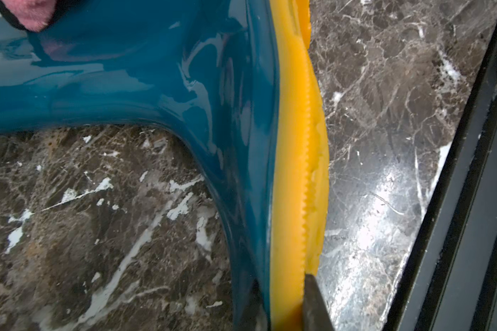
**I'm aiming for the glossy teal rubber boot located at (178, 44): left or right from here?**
left

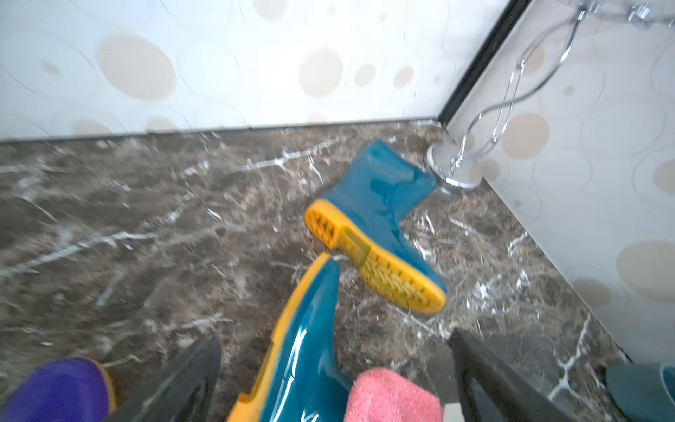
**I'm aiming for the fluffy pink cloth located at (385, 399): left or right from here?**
right

